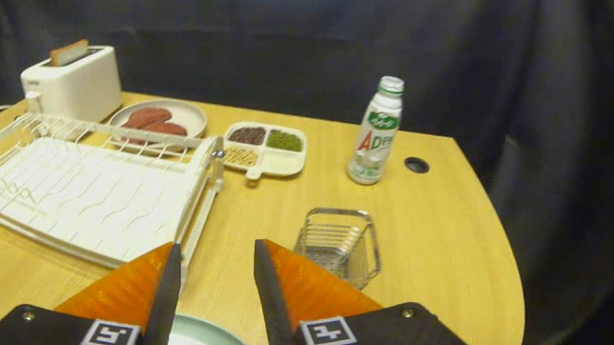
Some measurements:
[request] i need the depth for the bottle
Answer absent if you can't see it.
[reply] 46.7 centimeters
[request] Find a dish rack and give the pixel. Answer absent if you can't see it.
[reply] (78, 196)
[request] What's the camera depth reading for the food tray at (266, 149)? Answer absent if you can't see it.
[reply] 54.8 centimeters
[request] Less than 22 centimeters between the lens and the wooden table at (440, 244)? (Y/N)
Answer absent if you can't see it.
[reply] N
